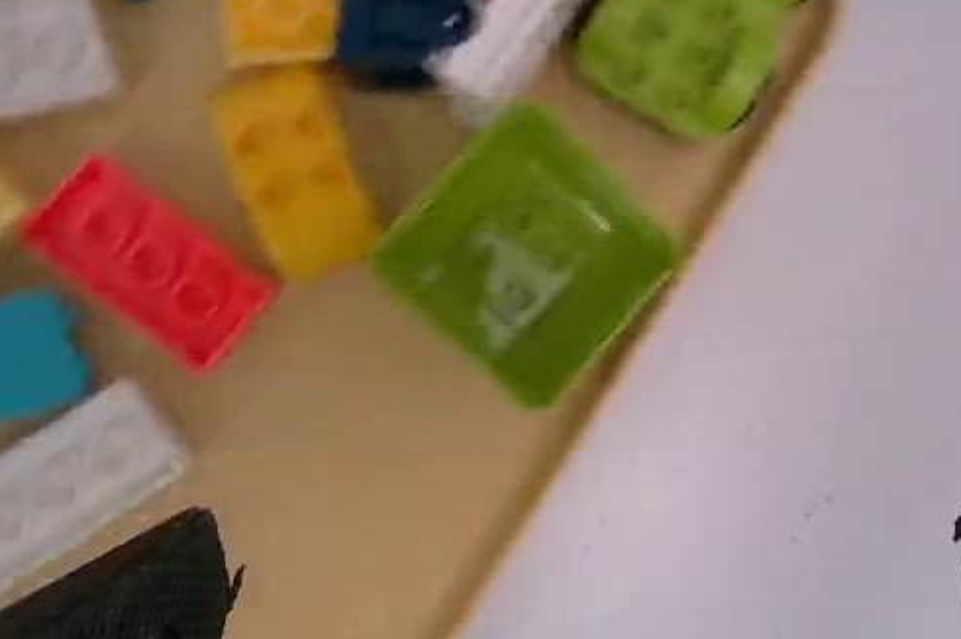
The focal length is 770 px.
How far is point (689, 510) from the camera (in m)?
0.266
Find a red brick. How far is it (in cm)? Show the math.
Pixel: (150, 257)
Edge pixels: (55, 194), (243, 333)
Apparent size = √((243 - 55)² + (333 - 194)²) = 234 px
Real size ≈ 6.6 cm
Depth = focal length · real size / apparent size = 770 · 6.6 / 234 = 21.7 cm
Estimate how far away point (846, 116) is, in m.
0.279
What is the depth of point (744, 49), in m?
0.238
